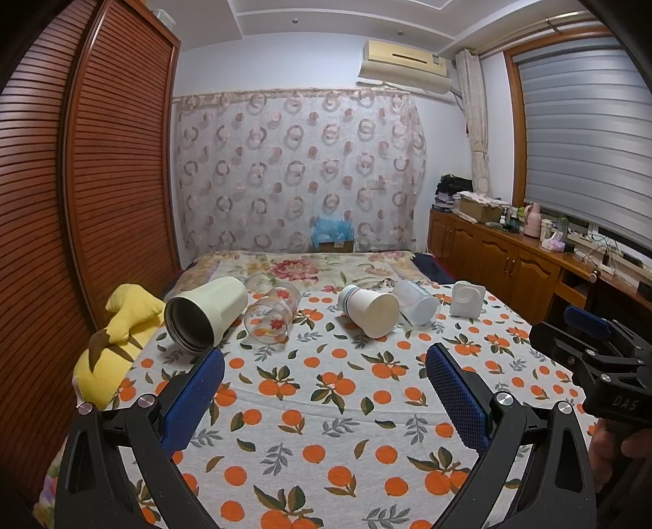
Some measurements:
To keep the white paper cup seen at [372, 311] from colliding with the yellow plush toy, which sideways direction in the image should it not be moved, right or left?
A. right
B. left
B

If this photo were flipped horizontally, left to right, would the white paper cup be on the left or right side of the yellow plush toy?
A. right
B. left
B

